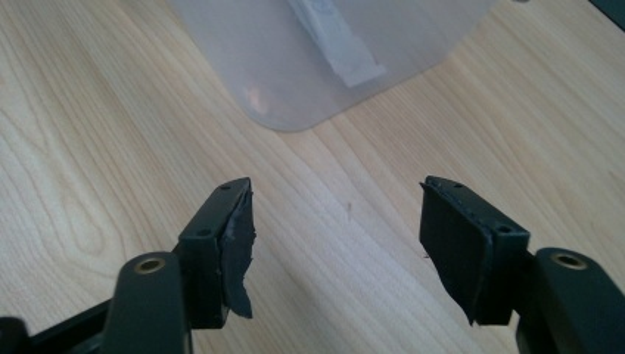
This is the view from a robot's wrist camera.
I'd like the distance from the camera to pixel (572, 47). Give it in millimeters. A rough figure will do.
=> 291
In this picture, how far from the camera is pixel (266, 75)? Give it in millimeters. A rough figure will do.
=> 189
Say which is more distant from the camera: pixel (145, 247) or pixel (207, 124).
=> pixel (207, 124)
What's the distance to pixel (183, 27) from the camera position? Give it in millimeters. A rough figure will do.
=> 188
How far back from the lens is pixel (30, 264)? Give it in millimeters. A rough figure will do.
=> 124
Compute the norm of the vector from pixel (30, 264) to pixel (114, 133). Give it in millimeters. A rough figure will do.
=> 64
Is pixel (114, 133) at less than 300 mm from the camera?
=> Yes.
